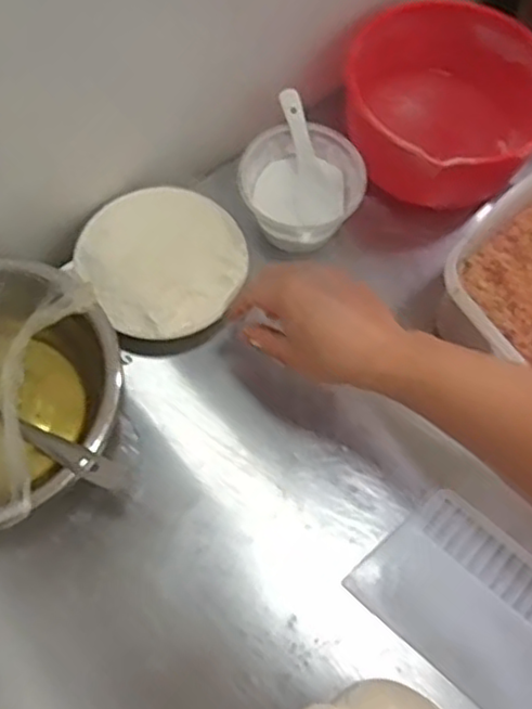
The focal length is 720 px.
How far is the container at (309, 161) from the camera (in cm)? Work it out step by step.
Edge pixels: (253, 139), (342, 224)
Actual size ≈ 12.0 cm
Size in the image = √((342 - 253)² + (224 - 139)²) = 123 px
Distance = focal length × actual size / size in the image = 720 × 12.0 / 123 = 70.2 cm
